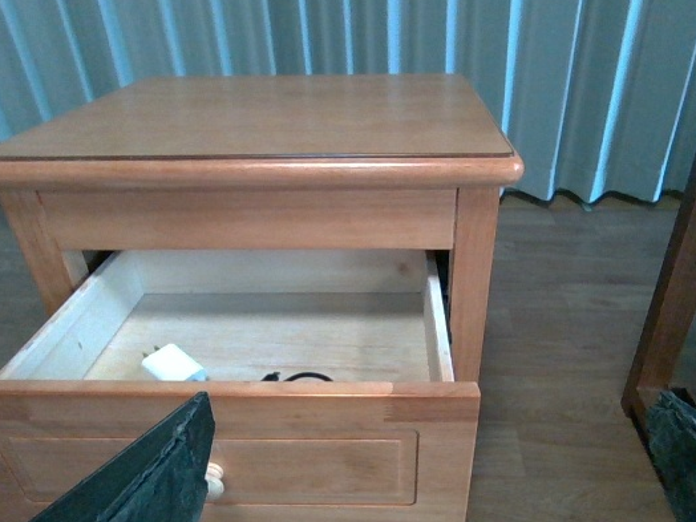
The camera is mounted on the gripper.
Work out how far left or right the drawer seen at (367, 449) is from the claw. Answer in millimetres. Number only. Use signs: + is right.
-16
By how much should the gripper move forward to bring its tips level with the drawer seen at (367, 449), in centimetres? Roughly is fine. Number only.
18
